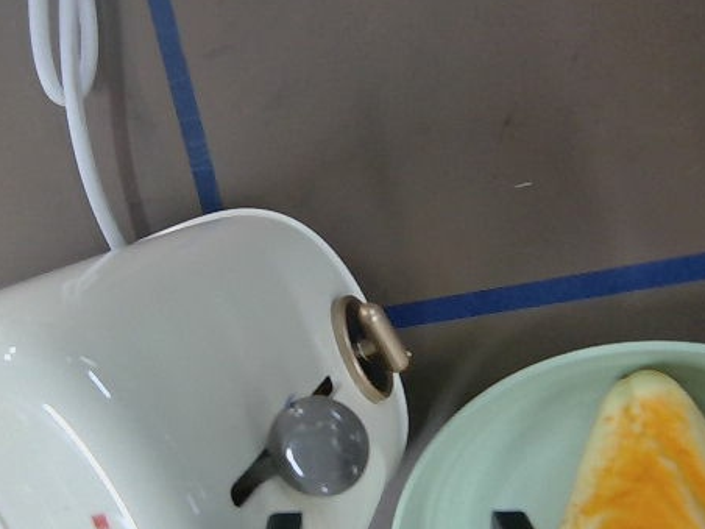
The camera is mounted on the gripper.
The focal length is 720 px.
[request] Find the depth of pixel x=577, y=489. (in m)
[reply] 0.261 meters
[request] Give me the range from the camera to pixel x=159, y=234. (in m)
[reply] 0.281 meters
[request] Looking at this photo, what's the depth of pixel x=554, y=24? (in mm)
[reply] 259 millimeters
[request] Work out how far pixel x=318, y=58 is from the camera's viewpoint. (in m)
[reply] 0.282 meters
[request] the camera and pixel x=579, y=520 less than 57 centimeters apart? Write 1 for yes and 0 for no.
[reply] 1
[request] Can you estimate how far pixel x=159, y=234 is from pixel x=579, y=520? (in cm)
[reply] 18.9 centimeters
